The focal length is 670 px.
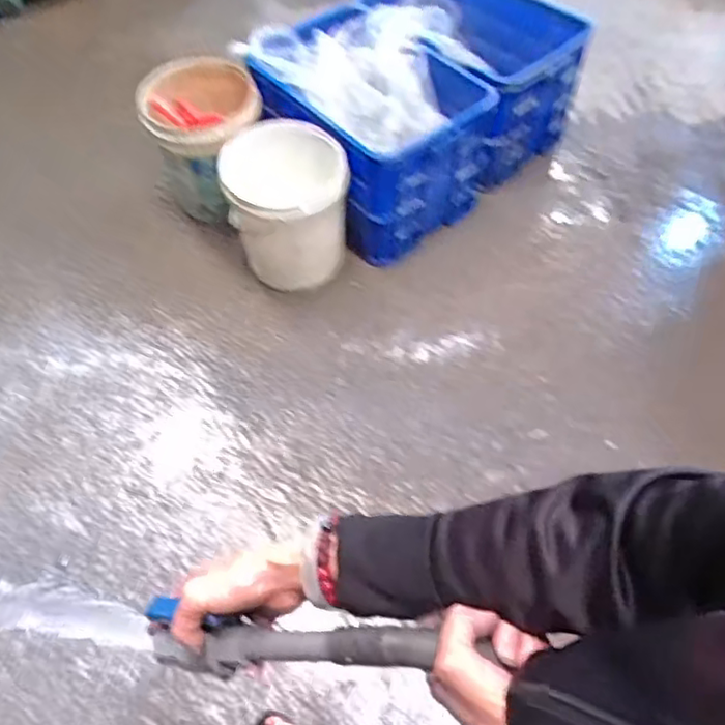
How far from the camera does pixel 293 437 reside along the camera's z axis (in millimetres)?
1578

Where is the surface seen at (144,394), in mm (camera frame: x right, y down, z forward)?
(-540, 78, 1648)

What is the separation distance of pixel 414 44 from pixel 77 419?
4.378 feet

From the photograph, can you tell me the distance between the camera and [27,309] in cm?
180.8

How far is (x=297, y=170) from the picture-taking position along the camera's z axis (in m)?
1.594

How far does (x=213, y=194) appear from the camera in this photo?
1827 mm

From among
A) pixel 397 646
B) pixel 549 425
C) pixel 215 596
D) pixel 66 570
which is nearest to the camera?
pixel 397 646

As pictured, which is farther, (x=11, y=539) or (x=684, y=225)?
(x=684, y=225)

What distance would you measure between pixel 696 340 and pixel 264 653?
1773mm

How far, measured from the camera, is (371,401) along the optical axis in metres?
1.637

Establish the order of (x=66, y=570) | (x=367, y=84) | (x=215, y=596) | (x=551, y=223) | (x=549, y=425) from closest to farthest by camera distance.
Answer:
(x=215, y=596), (x=66, y=570), (x=549, y=425), (x=367, y=84), (x=551, y=223)

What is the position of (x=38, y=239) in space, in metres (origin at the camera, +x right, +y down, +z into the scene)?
(-0.890, -0.338, 1.831)

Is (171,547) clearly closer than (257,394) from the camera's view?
Yes

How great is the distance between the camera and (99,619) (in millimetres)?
579

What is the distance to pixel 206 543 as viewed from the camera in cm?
144.6

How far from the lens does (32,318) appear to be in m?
1.793

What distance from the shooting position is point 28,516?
1.480m

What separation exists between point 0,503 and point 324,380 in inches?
31.01

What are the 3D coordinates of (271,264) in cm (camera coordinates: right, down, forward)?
(-23.7, -25.6, 174.1)

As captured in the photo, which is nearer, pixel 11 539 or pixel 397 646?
pixel 397 646

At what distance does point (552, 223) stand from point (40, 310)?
1.502 metres

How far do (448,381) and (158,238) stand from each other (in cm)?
90.6

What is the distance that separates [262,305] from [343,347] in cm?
26.0
